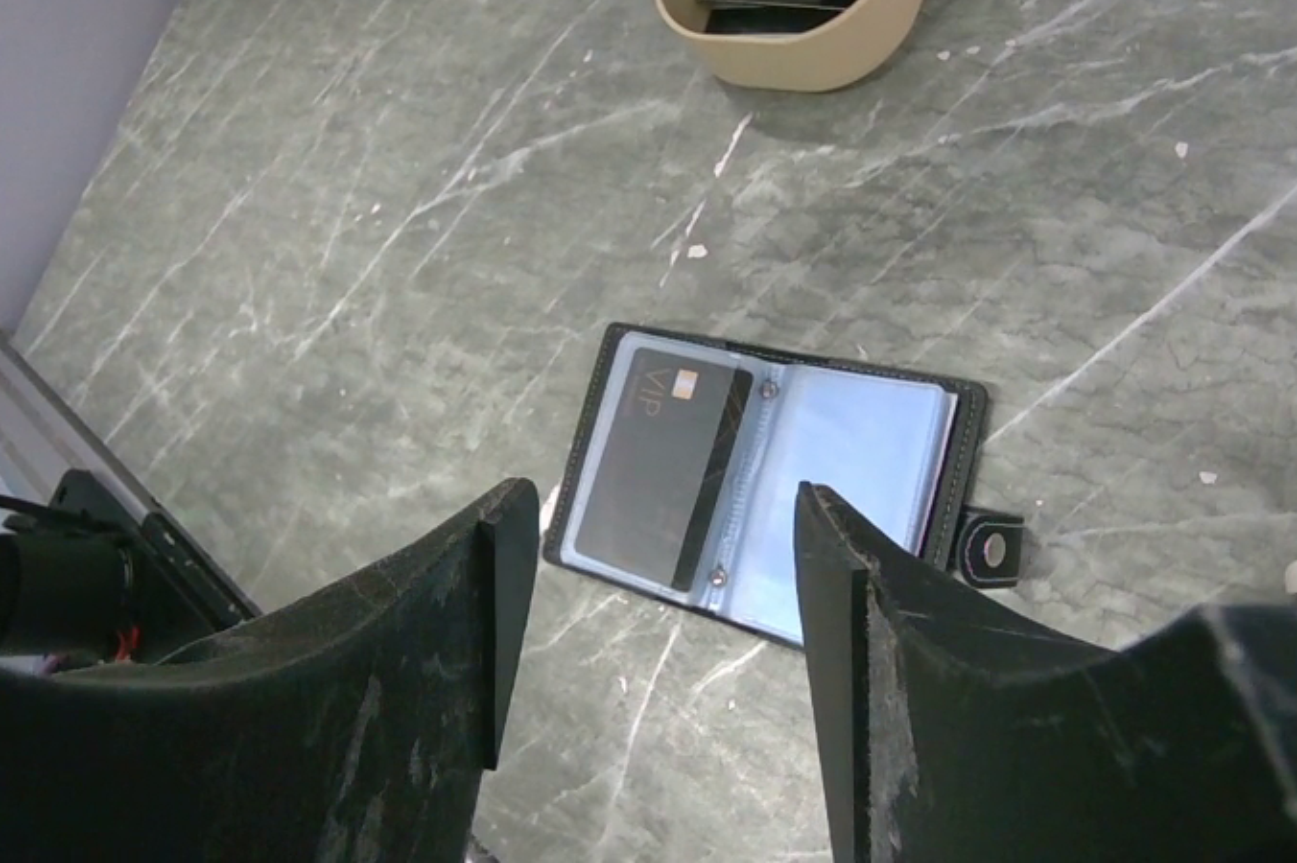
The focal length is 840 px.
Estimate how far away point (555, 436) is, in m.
0.363
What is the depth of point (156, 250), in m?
0.546
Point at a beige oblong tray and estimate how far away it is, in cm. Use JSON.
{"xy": [814, 62], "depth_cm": 32.1}
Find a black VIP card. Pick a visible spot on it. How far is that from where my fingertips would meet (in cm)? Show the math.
Where the fingertips would meet: at (663, 503), depth ≈ 14.9 cm
Black VIP card: at (683, 397), depth ≈ 32.4 cm
Forward = object depth − fingertip depth = 32.4 − 14.9 = 17.5 cm
Right of the fingertips ≈ 0.1 cm
Down from the fingertips ≈ -1.9 cm
Total distance = √(forward² + right² + down²) = √(17.5² + 0.1² + (-1.9)²) = 17.6 cm
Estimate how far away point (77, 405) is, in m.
0.550
